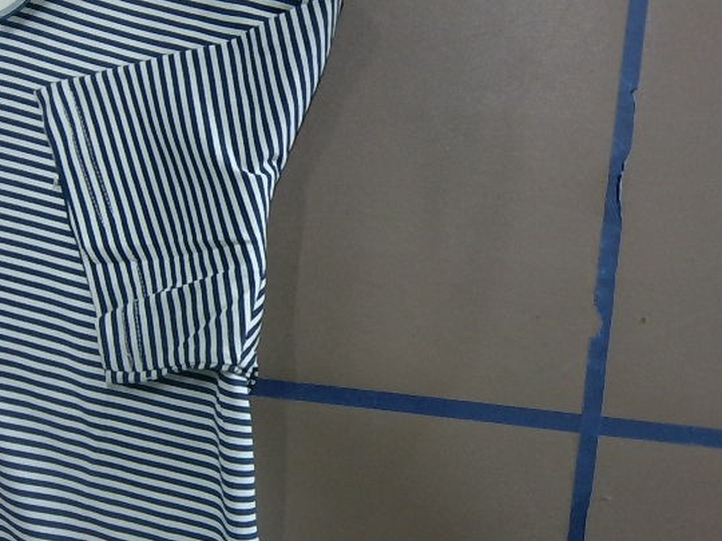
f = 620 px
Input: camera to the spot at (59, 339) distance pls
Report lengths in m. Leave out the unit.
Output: 0.327
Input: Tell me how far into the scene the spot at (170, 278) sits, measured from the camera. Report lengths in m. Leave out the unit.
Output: 0.323
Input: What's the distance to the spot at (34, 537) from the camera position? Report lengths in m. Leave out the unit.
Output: 0.324
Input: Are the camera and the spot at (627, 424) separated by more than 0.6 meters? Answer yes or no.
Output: No.
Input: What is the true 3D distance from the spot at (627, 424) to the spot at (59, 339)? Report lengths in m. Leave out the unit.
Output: 0.301
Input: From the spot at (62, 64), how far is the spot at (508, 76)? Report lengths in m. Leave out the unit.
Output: 0.238
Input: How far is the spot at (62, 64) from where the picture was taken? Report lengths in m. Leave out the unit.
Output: 0.337
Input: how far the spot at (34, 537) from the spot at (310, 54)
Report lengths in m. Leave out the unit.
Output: 0.290
